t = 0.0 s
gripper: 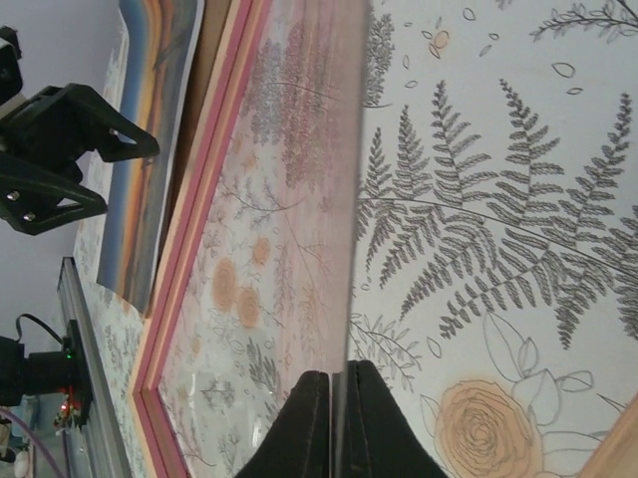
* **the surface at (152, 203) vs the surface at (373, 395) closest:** The surface at (373, 395)
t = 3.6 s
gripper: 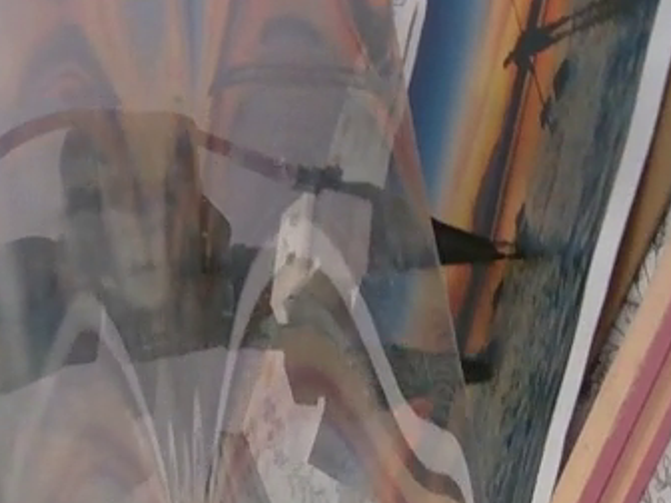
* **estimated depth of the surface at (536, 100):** 0.49 m
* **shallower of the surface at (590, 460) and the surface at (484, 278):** The surface at (590, 460)
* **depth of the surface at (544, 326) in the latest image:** 0.42 m
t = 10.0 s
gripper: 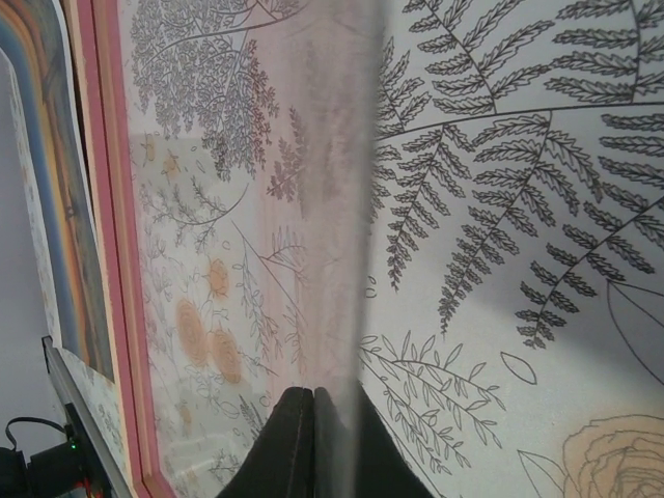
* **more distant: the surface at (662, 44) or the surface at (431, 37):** The surface at (431, 37)
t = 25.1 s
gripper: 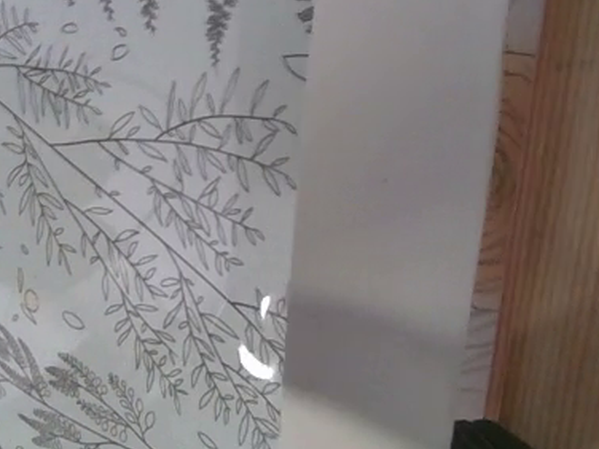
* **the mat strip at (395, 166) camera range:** 0.10 m
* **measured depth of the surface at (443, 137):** 0.10 m
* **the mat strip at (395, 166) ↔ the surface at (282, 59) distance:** 0.04 m
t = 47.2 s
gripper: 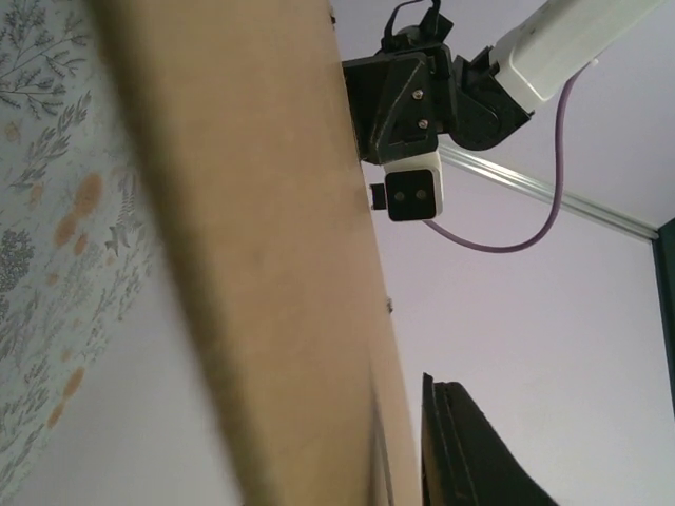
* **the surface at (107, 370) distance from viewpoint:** 0.64 m
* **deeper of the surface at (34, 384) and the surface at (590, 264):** The surface at (590, 264)
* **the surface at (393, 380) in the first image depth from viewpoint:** 0.18 m
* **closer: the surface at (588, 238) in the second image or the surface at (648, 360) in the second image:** The surface at (648, 360) in the second image
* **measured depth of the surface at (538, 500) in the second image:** 0.38 m
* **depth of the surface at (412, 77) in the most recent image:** 0.29 m
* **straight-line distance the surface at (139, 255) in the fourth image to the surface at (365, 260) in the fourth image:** 0.07 m
